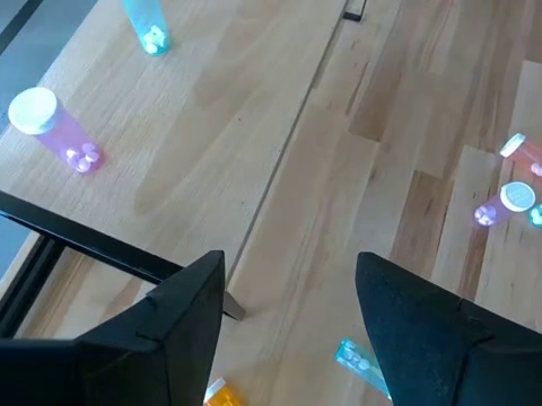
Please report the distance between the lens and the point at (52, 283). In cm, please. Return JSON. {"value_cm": 36.9}
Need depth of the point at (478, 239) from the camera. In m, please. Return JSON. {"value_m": 0.376}
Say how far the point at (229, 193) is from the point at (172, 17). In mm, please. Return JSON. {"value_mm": 162}
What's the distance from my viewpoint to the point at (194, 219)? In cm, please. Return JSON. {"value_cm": 23.3}
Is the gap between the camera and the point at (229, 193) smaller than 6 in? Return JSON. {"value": false}
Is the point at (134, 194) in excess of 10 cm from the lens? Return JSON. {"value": true}
